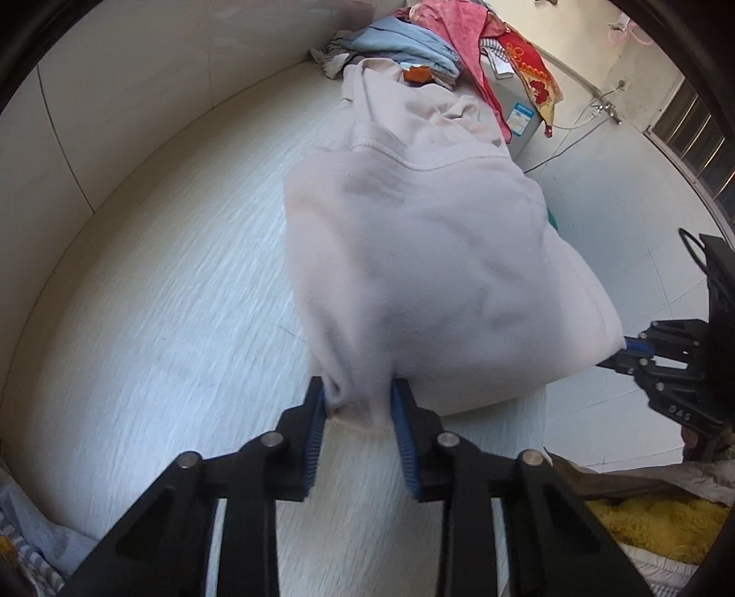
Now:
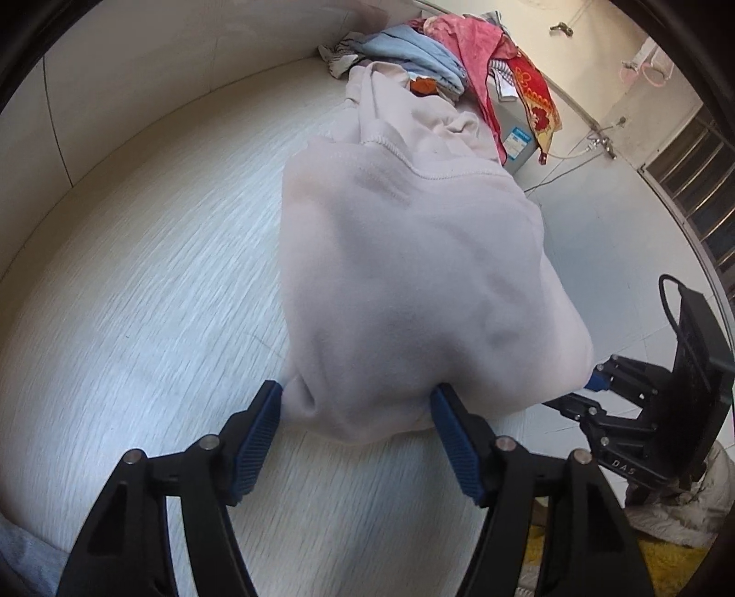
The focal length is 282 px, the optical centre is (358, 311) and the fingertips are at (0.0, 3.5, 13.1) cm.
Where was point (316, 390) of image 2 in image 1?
[339, 381]
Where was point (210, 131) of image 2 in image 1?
[217, 146]
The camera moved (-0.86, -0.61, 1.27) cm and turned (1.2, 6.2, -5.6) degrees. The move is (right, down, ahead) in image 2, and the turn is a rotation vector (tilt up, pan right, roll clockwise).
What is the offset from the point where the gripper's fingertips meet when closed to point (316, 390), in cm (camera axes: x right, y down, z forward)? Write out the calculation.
Same point in image 1: (339, 381)
Lens distortion: too large to triangulate
Depth by eye: about 11.2 cm
Right of the camera = (x - centre x) * depth / focal length = (316 - 358) * 11.2 / 282 = -1.7 cm
Down from the camera = (y - centre y) * depth / focal length = (390 - 311) * 11.2 / 282 = 3.1 cm
From the fingertips = (right, down, depth) - fingertips = (-1.7, 3.1, 11.2) - (0.0, 3.5, 13.1) = (-1.7, -0.4, -1.9) cm
Would the fingertips close on that exact spot? yes
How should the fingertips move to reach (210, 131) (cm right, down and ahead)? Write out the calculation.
Same point in image 1: (217, 146)
Lens distortion: too large to triangulate
Depth by eye: about 20.0 cm
Right of the camera: about -14.1 cm
Down from the camera: about -17.2 cm
From the fingertips = (right, down, depth) - fingertips = (-14.1, -17.2, 20.0) - (0.0, 3.5, 13.1) = (-14.1, -20.7, 6.9) cm
Would the fingertips close on that exact spot? no
